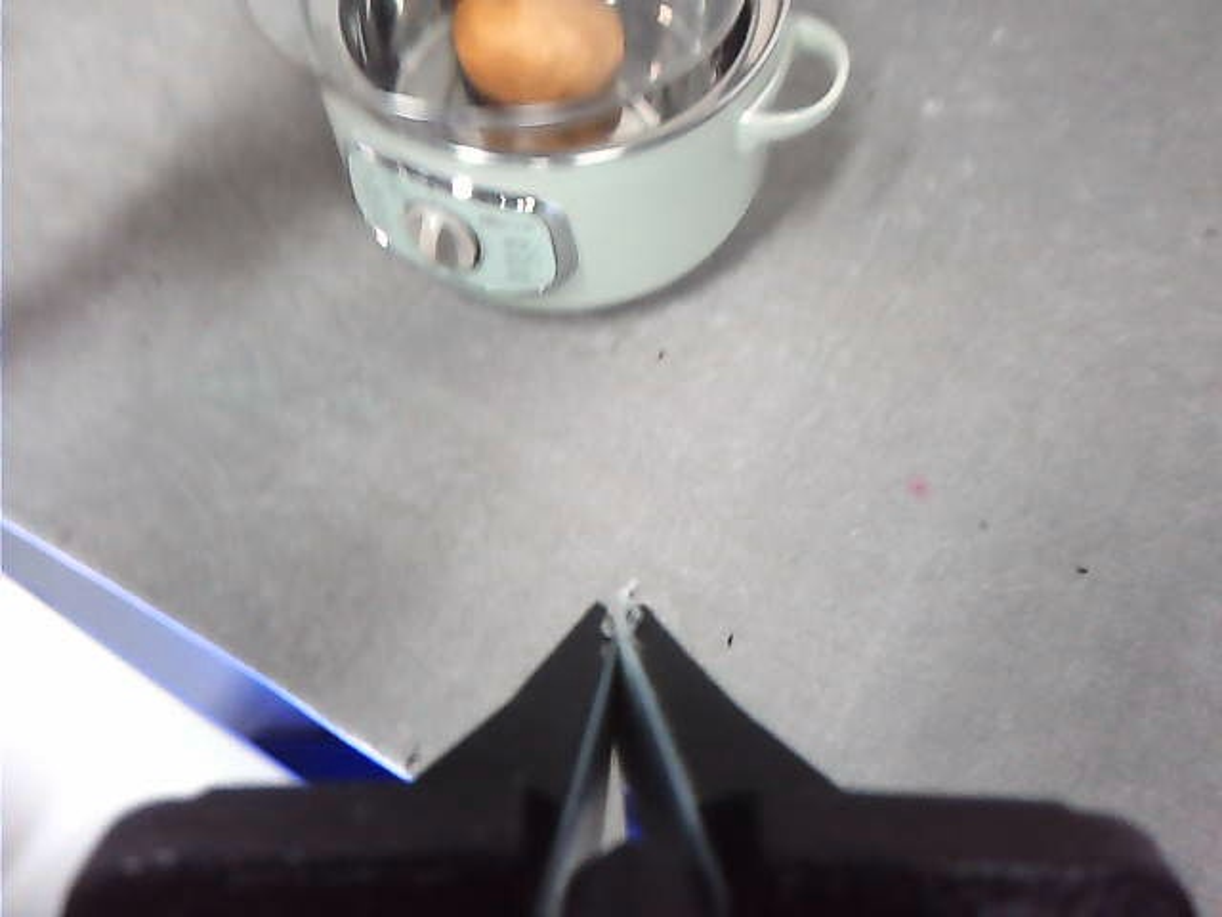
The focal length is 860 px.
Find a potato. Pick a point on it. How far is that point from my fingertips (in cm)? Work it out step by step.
Where the fingertips would meet: at (625, 621), depth ≈ 13.4 cm
Potato: at (541, 48), depth ≈ 45.5 cm
Ahead = object depth − fingertip depth = 45.5 − 13.4 = 32.1 cm
Right of the fingertips ≈ -4.4 cm
Down from the fingertips ≈ -24.0 cm
Distance = √(ahead² + right² + down²) = √(32.1² + (-4.4)² + (-24.0)²) = 40.3 cm
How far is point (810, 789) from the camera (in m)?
0.080
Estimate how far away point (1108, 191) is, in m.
0.539
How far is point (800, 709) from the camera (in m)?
0.418
